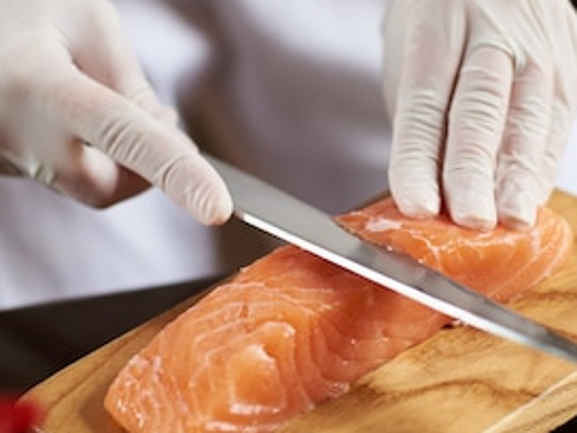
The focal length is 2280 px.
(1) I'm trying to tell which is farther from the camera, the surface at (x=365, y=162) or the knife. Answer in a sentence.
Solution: The surface at (x=365, y=162) is farther.
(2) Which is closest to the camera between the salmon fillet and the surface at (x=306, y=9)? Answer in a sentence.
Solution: That's the salmon fillet.
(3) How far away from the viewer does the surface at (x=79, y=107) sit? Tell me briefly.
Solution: Roughly 90.4cm.
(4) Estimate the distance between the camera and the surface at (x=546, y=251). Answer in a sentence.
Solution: The surface at (x=546, y=251) sits about 86.7cm away.
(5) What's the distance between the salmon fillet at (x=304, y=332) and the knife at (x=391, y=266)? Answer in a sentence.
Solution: They're about 4.4cm apart.
